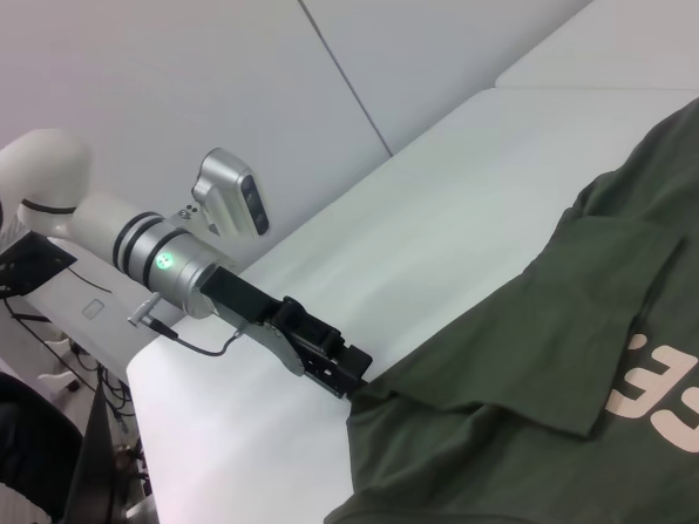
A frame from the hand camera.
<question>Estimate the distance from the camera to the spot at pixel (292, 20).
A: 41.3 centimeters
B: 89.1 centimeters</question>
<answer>B</answer>
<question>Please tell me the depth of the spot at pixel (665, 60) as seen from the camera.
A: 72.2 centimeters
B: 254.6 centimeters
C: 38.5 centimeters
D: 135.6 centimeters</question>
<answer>A</answer>
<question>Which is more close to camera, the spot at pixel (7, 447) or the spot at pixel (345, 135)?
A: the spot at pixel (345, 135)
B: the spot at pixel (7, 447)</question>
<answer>A</answer>
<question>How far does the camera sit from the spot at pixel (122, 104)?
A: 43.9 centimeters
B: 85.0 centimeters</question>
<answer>B</answer>
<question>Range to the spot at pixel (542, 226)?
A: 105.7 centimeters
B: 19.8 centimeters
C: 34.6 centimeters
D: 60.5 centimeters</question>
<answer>D</answer>
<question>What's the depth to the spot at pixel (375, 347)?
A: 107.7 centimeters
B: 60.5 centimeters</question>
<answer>B</answer>
